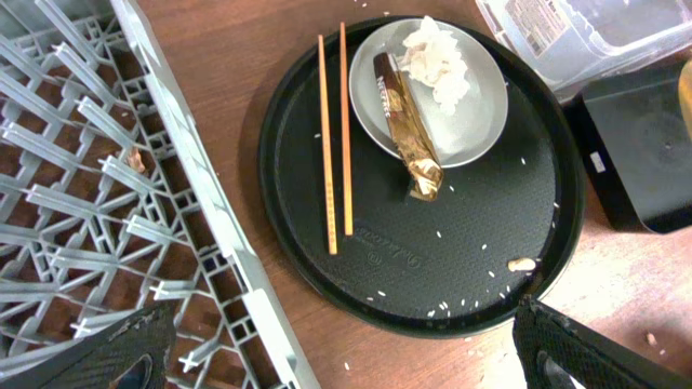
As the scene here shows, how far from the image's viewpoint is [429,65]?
395mm

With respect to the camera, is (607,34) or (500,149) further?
(607,34)

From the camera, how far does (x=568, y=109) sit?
412 millimetres

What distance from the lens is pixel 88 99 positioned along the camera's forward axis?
0.892 feet

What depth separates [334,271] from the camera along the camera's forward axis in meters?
0.352

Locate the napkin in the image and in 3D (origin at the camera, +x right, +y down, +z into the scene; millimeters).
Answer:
[438,58], at (104, -156, 400)

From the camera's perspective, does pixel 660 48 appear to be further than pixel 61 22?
Yes

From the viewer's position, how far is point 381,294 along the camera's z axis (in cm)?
35.2

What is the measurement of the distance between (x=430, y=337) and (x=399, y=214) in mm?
125

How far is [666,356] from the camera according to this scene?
0.375m

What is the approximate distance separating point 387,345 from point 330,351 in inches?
2.23

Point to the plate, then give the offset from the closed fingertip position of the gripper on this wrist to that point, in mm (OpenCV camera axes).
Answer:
(476, 120), offset (153, -122, 318)

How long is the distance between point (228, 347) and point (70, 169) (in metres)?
0.224

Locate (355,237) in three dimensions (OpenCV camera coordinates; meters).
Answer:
(0.008, 0.043, 0.363)

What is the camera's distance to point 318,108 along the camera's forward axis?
15.46 inches

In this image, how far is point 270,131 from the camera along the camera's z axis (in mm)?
369

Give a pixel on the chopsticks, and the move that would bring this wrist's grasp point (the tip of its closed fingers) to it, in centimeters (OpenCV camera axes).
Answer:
(346, 142), offset (0.0, -9.1, 28.3)

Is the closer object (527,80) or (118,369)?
(118,369)

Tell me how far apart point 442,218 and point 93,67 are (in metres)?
0.398

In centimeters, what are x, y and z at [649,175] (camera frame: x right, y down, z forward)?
(36.6, -2.4, 42.1)
